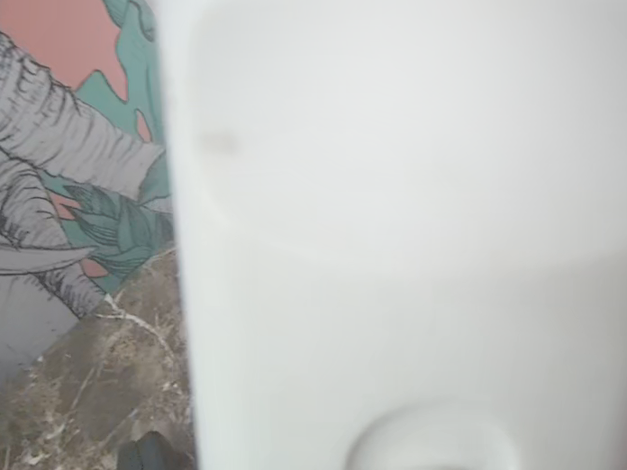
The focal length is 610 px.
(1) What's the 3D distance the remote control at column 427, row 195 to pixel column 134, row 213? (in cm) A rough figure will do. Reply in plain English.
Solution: About 74 cm.
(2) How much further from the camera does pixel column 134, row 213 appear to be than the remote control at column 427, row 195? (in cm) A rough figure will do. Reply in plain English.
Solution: Something like 70 cm.
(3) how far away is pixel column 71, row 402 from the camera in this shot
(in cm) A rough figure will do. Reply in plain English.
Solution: Depth: 60 cm.
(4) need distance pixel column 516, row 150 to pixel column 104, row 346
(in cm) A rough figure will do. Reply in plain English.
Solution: Estimated: 64 cm.
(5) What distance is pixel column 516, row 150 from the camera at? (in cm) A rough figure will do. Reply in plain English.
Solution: I'd estimate 5 cm.
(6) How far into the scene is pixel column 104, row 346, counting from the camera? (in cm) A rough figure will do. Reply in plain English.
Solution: 63 cm or so.
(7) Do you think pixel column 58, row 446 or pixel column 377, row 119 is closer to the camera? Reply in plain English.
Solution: Pixel column 377, row 119 is in front.
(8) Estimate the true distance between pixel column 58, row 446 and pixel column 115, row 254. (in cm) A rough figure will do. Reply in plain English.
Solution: Best guess: 24 cm.
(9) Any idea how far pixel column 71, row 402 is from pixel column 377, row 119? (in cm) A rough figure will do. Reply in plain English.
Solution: Around 62 cm.
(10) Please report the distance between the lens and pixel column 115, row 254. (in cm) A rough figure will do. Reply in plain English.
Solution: I'd estimate 75 cm.
